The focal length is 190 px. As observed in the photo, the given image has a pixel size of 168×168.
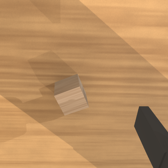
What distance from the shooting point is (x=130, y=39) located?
173 millimetres

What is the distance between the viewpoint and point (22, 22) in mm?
154

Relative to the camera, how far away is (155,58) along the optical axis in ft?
0.61

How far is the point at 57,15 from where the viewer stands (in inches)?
6.10

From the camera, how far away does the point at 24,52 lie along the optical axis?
167 millimetres

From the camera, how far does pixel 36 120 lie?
0.21 metres

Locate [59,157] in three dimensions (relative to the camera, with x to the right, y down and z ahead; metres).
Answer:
(-0.032, 0.095, 0.242)

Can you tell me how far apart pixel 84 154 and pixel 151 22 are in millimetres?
171

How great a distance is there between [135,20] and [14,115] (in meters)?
0.15

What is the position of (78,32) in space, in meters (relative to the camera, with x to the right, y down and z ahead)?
(-0.005, -0.045, 0.164)

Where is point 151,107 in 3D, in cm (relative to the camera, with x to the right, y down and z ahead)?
(7.3, 2.6, 21.5)

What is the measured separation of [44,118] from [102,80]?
0.08 meters

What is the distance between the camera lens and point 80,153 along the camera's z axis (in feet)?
0.79

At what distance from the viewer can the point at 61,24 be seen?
0.16 meters

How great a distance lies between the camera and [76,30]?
0.16 metres
